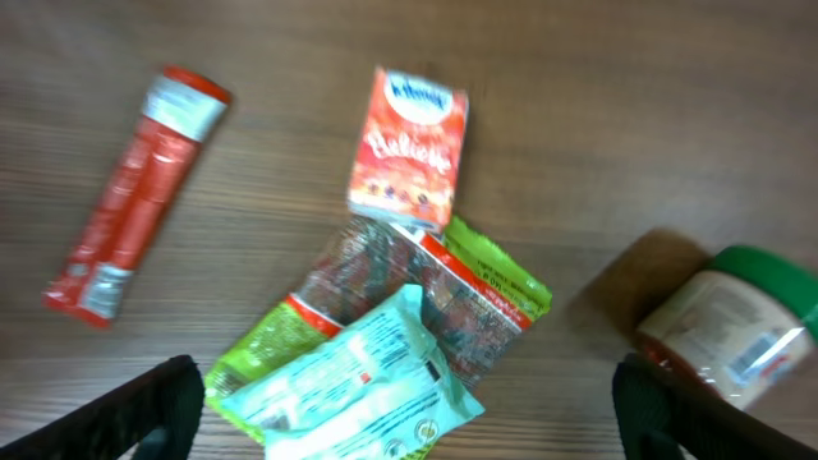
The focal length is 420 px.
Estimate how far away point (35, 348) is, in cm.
23.6
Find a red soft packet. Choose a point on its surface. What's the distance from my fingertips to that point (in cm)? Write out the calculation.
Where the fingertips would meet: at (405, 377), depth ~ 9.5 cm
Red soft packet: at (185, 100), depth ~ 21.4 cm
Forward = object depth - fingertip depth = 21.4 - 9.5 = 11.9 cm
Right of the fingertips ~ -11.5 cm
Down from the fingertips ~ -10.2 cm
Total distance = sqrt(forward**2 + right**2 + down**2) = sqrt(11.9**2 + (-11.5)**2 + (-10.2)**2) = 19.4 cm
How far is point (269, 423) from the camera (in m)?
0.22
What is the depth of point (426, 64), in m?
0.24
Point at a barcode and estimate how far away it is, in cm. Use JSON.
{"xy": [104, 293], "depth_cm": 23.0}
